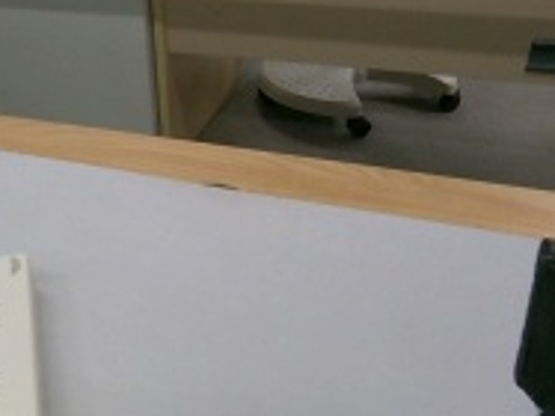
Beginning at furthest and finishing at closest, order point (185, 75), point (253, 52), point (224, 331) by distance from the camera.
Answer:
point (185, 75) → point (253, 52) → point (224, 331)

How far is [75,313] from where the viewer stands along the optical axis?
12.80 inches

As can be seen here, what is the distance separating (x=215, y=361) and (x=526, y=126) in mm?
1862

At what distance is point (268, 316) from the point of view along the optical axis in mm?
333

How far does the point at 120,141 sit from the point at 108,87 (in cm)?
114.5

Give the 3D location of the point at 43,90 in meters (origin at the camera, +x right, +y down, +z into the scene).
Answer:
(-0.626, -0.315, 1.654)

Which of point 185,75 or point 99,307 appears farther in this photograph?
point 185,75

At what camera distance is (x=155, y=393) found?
28.3cm

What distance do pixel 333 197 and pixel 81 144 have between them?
0.719 feet

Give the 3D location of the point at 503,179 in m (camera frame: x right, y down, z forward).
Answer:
(0.544, -0.068, 1.721)

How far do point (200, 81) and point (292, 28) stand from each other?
1.448ft

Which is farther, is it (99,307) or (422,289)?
(422,289)

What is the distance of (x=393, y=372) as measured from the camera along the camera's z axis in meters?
0.305

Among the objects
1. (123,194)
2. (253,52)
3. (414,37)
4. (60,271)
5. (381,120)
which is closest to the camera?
(60,271)

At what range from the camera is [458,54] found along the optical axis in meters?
1.425

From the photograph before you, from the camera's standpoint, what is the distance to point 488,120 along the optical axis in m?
2.014

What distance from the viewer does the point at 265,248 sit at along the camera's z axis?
383 mm

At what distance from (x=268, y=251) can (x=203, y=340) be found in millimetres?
82

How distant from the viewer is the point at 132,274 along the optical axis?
355mm

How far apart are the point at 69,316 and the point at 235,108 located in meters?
1.763

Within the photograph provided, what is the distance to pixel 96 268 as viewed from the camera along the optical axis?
14.11 inches

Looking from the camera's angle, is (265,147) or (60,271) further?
(265,147)

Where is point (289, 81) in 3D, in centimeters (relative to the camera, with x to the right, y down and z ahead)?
(2.7, -37.4, 196.5)
